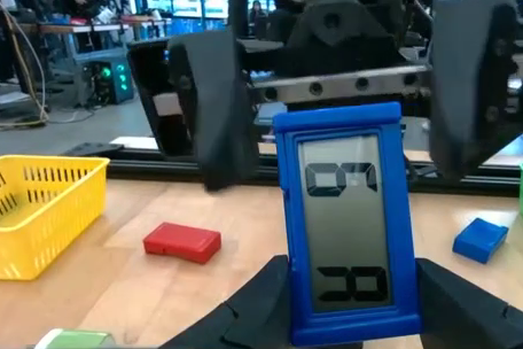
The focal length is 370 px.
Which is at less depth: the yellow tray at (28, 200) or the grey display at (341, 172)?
grey display
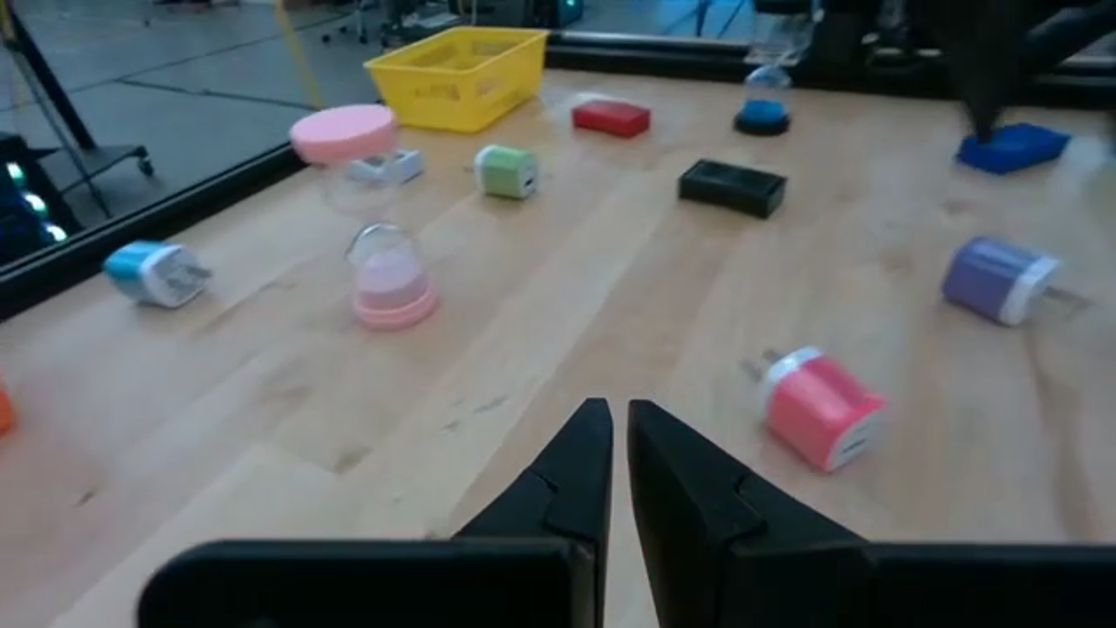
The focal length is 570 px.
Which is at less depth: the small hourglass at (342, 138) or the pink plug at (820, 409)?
pink plug
